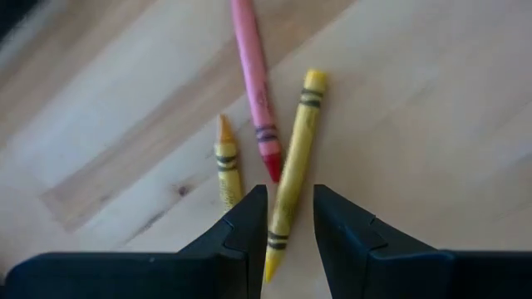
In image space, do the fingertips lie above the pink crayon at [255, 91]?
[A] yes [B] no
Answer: [B]
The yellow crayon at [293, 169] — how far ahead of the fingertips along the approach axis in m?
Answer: 0.006 m.
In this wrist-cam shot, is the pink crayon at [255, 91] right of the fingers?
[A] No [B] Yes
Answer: [A]
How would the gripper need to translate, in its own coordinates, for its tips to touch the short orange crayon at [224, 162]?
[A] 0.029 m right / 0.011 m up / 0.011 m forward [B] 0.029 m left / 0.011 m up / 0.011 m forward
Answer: [B]
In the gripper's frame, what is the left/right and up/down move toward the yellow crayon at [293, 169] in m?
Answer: 0.000 m right / 0.010 m up.
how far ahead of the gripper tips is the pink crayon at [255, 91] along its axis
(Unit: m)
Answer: 0.016 m.
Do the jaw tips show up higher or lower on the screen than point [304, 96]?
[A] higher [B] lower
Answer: [B]
